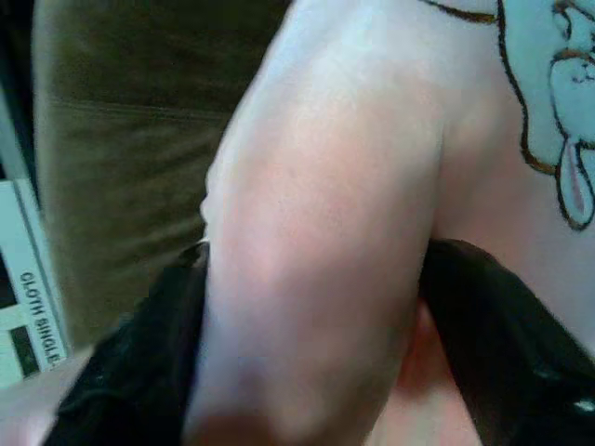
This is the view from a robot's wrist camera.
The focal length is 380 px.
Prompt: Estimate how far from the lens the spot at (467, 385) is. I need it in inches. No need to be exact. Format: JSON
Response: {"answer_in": 3}

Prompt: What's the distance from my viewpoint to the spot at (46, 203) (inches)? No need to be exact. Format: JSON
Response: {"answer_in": 15}

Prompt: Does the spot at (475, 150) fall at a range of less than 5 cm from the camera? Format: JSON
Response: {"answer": false}

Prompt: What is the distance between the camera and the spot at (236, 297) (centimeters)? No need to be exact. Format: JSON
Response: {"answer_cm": 8}

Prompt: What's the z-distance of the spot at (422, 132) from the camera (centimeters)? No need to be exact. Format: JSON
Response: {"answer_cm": 8}

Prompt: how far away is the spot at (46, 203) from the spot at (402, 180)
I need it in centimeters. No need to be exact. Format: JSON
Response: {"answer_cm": 41}

